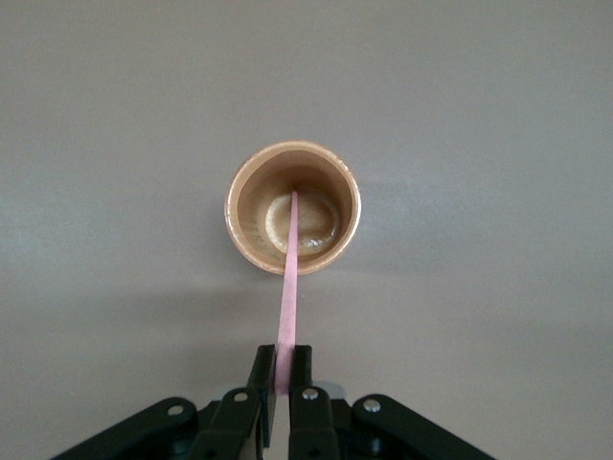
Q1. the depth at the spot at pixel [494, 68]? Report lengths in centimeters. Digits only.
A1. 34.9

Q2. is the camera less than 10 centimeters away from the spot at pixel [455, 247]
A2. no

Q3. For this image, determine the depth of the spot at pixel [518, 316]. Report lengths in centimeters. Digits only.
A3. 33.8

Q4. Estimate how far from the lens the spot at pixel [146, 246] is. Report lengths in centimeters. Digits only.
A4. 34.7

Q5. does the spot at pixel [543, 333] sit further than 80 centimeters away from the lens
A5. no

